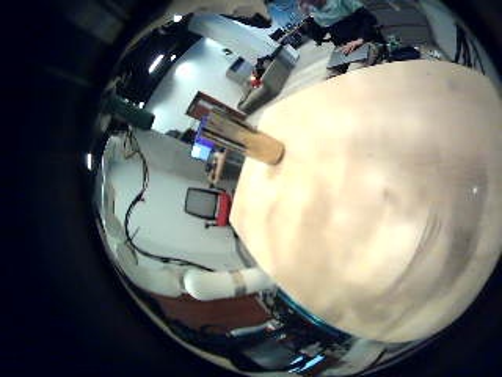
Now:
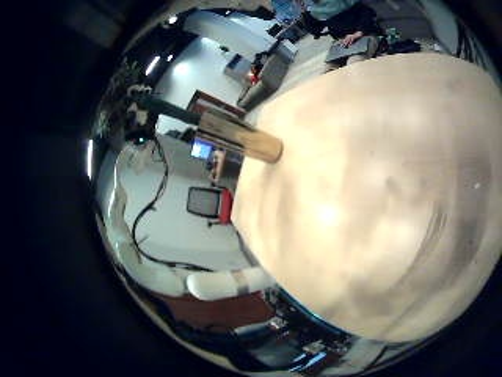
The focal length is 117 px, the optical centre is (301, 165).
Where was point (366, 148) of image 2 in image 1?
[365, 151]
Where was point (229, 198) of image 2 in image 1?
[228, 200]
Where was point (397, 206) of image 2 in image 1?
[395, 207]
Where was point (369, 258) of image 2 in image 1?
[368, 258]
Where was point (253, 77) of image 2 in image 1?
[255, 81]
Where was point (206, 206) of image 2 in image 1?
[204, 207]
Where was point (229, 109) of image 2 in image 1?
[230, 111]
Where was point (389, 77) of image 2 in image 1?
[388, 84]
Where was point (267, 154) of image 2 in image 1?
[268, 156]
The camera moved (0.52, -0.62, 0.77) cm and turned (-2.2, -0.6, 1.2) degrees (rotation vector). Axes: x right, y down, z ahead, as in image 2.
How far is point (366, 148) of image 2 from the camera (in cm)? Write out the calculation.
Match in image 1: (365, 151)
Lens distortion: too large to triangulate
Depth by eye ≈ 22.7 cm
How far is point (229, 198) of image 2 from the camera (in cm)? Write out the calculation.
Match in image 1: (228, 200)
Lens distortion: too large to triangulate
Depth by eye ≈ 138.4 cm
